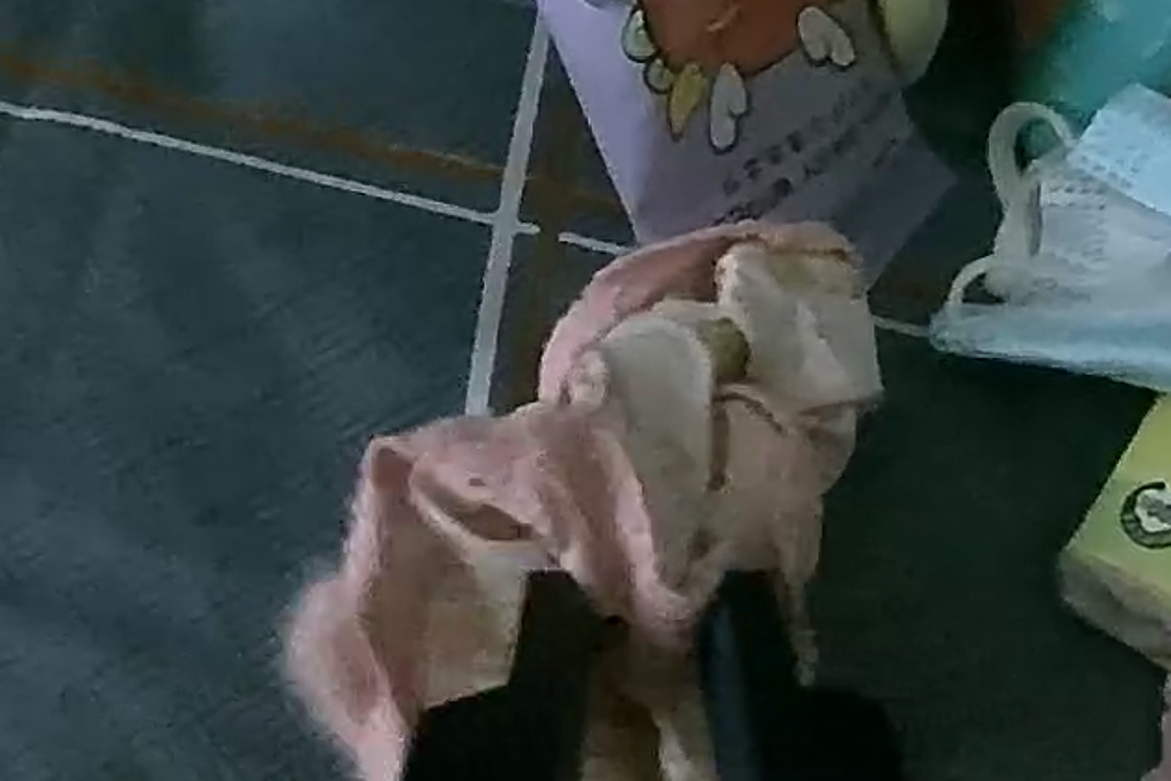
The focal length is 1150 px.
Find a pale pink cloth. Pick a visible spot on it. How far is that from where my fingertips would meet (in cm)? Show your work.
Where the fingertips would meet: at (628, 614), depth ≈ 13.1 cm
Pale pink cloth: at (704, 383), depth ≈ 13.7 cm
Ahead = object depth - fingertip depth = 13.7 - 13.1 = 0.6 cm
Right of the fingertips ≈ 0.9 cm
Down from the fingertips ≈ -2.7 cm
Total distance = sqrt(ahead^2 + right^2 + down^2) = sqrt(0.6^2 + 0.9^2 + (-2.7)^2) = 2.9 cm
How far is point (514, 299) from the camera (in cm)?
16.9
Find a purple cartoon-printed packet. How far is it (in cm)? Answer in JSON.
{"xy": [704, 6], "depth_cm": 15.1}
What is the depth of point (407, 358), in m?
0.16
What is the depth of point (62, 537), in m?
0.14
